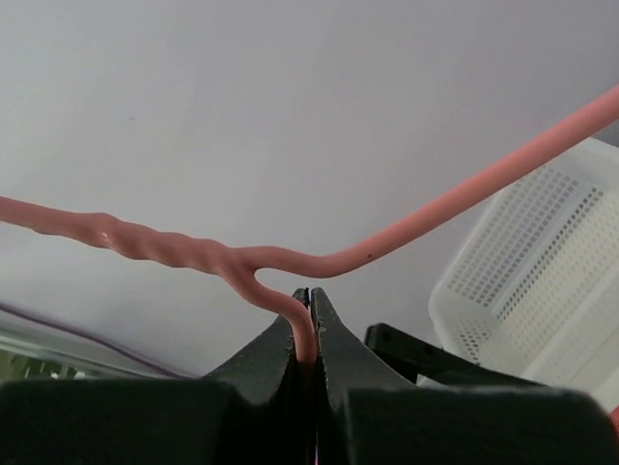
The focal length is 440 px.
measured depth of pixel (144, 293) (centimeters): 73.2
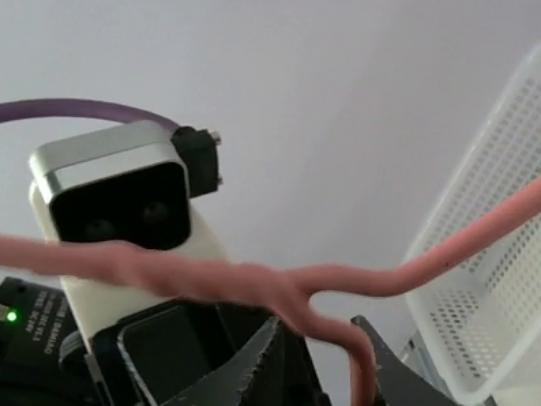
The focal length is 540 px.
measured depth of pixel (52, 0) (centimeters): 54.2
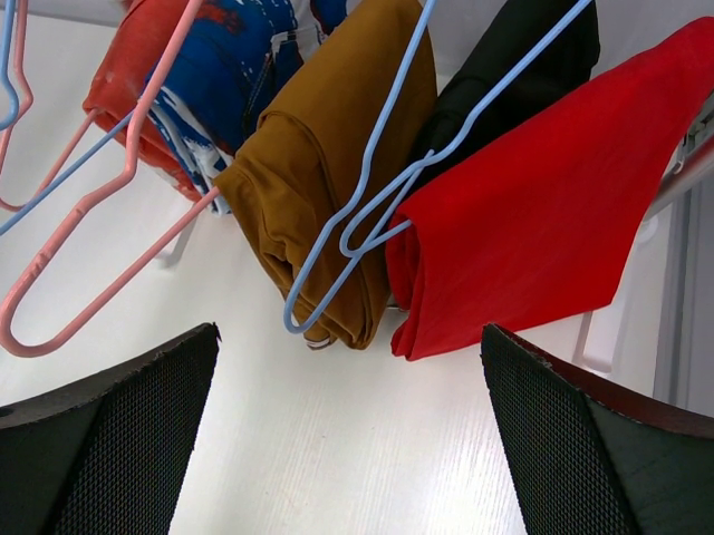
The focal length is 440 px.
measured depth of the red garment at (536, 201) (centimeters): 26.4
